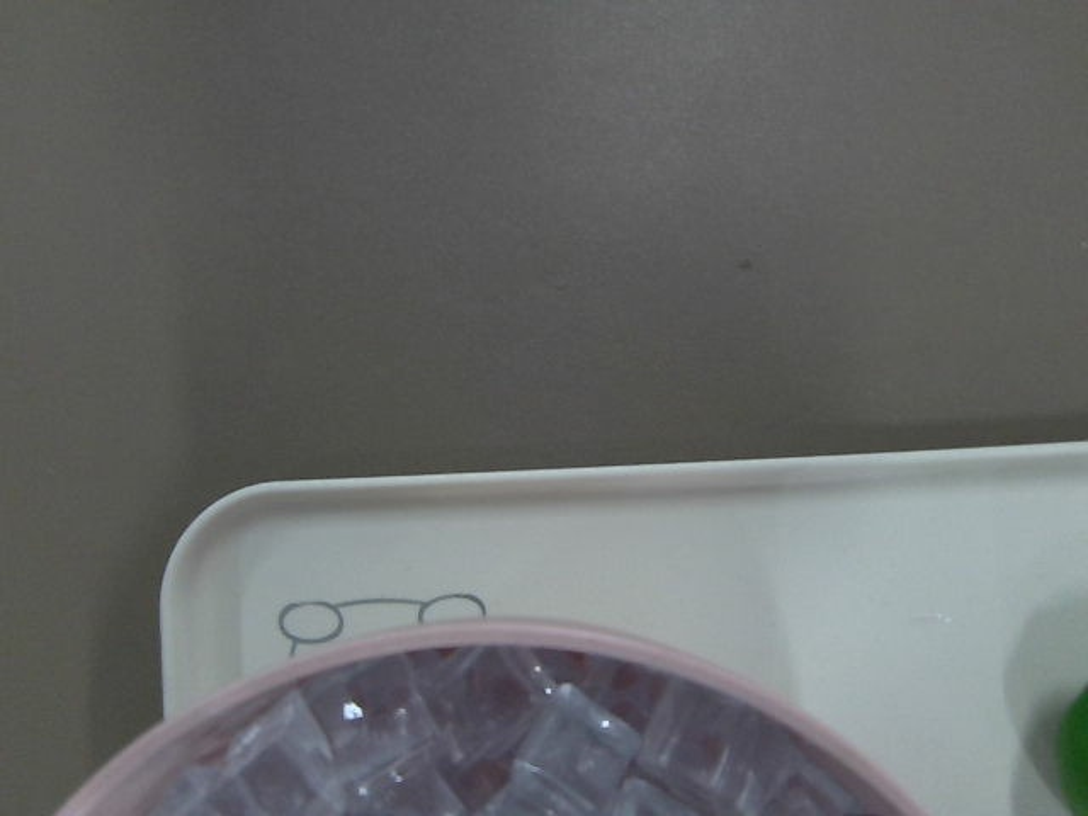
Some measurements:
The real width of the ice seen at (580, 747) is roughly 2.1 cm.
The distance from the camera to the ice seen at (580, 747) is 16.7 cm.
